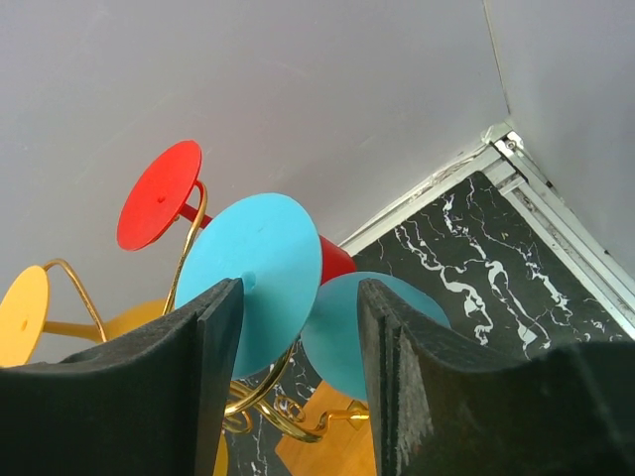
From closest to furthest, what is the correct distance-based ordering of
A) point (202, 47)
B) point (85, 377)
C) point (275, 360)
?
point (85, 377) → point (275, 360) → point (202, 47)

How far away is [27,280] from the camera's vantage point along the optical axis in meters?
0.26

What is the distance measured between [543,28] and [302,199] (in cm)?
29.7

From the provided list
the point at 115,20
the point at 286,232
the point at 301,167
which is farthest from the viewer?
the point at 301,167

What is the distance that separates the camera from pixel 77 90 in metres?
0.31

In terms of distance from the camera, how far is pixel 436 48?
387 millimetres

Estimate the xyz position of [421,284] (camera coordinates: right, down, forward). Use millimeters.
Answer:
(125, 52, 475)

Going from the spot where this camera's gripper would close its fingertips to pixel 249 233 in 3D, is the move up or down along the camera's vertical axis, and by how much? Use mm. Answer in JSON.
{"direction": "up", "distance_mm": 20}

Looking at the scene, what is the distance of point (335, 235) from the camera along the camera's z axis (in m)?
0.56

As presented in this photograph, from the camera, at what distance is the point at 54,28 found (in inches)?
10.90

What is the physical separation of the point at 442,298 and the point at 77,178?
404 millimetres

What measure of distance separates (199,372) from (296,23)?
32.1 centimetres

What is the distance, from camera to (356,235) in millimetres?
551

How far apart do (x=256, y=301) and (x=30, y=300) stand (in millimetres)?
190

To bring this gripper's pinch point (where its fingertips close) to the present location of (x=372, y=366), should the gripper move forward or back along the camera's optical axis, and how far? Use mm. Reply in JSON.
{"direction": "back", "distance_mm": 32}

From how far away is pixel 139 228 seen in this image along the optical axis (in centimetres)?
22.5

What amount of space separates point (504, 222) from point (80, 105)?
441 millimetres

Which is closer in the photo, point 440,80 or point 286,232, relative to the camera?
point 286,232

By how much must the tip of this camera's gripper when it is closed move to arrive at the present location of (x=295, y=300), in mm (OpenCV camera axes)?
(0, 4, -14)

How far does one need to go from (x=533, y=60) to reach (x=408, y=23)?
11.5cm

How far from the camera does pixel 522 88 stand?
15.47 inches

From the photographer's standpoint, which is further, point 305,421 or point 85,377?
point 305,421

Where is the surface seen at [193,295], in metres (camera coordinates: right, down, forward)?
(-0.052, 0.022, 0.163)

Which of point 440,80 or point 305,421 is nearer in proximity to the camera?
point 440,80

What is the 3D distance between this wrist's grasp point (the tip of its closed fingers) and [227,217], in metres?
0.05

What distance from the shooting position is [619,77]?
0.770 ft

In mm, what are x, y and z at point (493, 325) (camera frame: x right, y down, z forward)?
(187, 90, 414)
